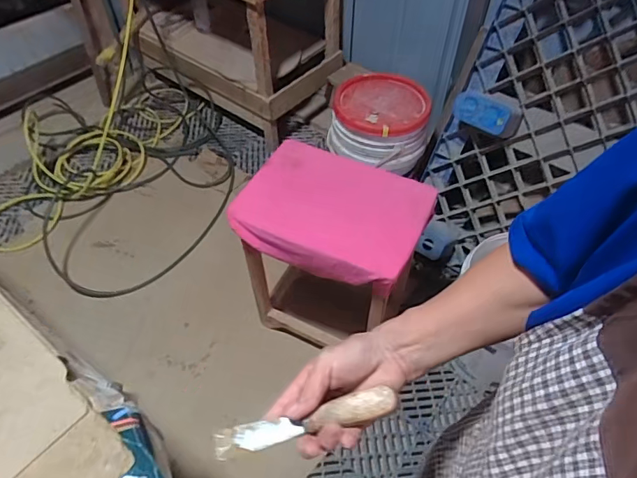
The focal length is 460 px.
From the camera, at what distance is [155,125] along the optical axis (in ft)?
6.801

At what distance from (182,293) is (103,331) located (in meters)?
0.262

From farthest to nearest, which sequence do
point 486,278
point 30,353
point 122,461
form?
point 30,353 → point 122,461 → point 486,278

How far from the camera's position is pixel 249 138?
200.5 cm

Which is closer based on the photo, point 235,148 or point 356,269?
point 356,269

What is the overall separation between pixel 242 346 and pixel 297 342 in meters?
0.172

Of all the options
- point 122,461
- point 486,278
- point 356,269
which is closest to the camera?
point 486,278

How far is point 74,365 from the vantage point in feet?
2.084

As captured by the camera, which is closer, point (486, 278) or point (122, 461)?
point (486, 278)

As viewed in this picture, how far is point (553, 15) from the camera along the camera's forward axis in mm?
1340

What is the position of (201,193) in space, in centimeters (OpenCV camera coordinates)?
(-46.2, -18.1, 184.2)

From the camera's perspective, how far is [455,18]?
83.16 inches

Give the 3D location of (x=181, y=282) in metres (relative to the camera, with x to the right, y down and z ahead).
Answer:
(-0.445, 0.142, 1.512)

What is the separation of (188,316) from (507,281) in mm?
1228

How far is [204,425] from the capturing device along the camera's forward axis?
1287mm

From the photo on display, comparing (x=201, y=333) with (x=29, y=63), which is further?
(x=29, y=63)

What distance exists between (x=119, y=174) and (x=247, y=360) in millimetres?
953

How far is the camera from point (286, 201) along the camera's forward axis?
1035 millimetres

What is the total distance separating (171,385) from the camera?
4.432ft

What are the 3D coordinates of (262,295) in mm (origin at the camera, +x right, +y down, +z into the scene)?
(-171, 174, 1415)

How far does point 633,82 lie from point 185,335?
1.472 meters

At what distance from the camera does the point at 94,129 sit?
6.605ft

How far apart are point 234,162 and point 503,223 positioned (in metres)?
1.071
